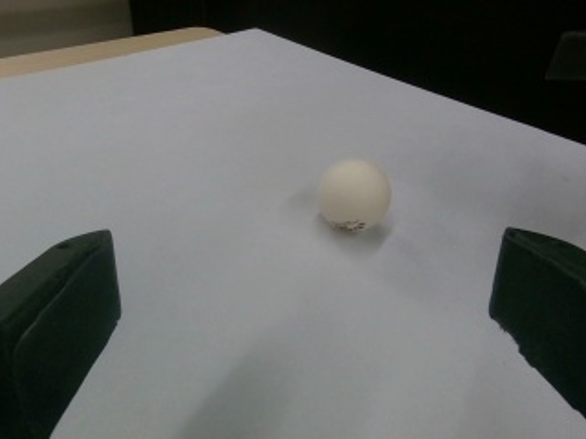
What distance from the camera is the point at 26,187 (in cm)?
21.5

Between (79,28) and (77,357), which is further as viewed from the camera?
(79,28)

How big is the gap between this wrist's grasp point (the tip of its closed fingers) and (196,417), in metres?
0.08

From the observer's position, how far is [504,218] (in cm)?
27.0

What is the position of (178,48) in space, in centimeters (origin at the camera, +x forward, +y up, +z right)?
(42.3, 18.6, -12.5)

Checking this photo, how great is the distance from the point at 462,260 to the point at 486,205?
69 millimetres

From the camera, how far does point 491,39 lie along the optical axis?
0.71m

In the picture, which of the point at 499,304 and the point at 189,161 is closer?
the point at 499,304

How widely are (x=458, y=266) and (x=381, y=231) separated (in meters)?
0.04

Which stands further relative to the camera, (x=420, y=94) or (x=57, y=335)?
(x=420, y=94)

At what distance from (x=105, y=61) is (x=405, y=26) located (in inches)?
24.85

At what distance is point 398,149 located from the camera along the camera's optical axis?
323 millimetres

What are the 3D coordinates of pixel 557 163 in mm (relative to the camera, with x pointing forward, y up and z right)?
(347, 47, 220)

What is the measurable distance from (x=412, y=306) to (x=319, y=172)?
11.5cm

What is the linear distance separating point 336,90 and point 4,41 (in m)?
1.38

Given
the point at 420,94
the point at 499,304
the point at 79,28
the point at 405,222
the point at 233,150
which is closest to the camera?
the point at 499,304

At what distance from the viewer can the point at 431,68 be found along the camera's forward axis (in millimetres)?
794

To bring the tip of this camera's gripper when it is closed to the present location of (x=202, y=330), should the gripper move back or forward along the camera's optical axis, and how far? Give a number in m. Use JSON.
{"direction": "forward", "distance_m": 0.052}

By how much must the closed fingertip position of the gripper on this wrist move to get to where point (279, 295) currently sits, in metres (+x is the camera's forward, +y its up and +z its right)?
(0.074, -0.028, -0.008)

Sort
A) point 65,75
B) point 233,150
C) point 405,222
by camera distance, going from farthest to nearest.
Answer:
point 65,75
point 233,150
point 405,222

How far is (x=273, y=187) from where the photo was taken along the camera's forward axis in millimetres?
255

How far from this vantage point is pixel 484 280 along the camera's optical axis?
0.22 metres

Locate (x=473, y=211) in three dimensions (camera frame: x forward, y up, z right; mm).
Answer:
(272, 6, 119)

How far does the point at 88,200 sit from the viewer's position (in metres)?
0.22

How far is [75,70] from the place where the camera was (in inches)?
13.44

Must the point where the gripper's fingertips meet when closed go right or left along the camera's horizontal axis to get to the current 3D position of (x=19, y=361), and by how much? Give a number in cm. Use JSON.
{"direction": "left", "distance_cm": 4.0}

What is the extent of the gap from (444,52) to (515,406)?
0.74 meters
